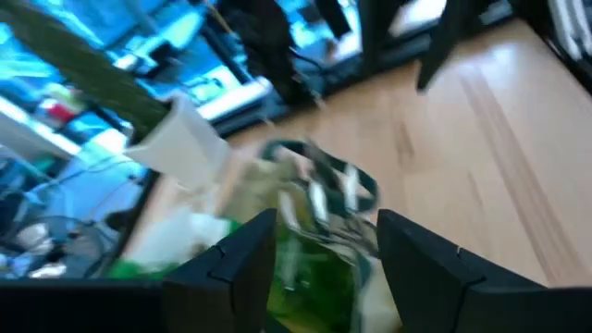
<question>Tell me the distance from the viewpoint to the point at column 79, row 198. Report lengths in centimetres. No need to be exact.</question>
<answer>336 cm.</answer>
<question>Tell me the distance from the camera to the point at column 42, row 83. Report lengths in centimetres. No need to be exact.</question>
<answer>334 cm.</answer>
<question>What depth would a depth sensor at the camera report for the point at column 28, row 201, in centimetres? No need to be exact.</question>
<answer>340 cm.</answer>
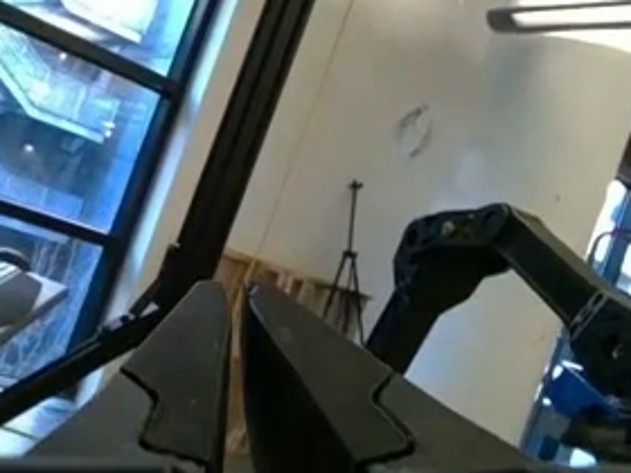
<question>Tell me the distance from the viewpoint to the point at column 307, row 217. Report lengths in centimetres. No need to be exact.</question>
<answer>356 cm.</answer>
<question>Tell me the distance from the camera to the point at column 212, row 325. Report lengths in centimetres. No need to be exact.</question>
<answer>9 cm.</answer>
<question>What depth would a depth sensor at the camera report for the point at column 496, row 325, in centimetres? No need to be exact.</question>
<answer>353 cm.</answer>
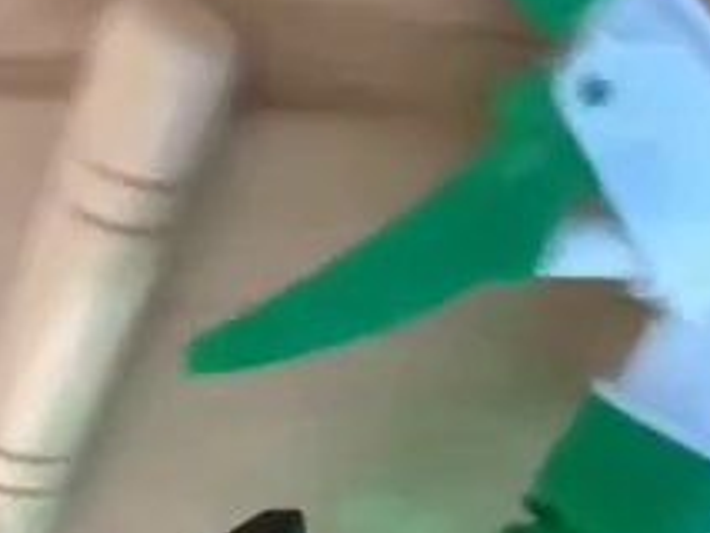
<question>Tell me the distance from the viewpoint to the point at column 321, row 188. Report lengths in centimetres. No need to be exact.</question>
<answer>16 cm.</answer>
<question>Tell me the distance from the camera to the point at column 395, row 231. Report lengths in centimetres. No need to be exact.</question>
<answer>14 cm.</answer>
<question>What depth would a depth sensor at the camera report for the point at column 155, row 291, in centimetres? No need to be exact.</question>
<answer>17 cm.</answer>
